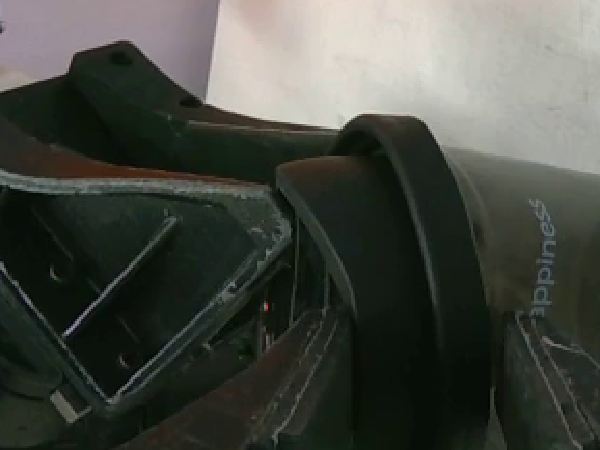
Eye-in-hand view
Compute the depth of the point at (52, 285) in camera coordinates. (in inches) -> 9.0
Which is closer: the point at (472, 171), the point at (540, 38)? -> point at (472, 171)
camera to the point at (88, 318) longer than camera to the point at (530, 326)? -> yep
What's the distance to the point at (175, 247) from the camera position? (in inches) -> 8.2
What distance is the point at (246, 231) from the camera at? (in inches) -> 7.5
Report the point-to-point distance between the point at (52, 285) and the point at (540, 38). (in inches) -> 6.7
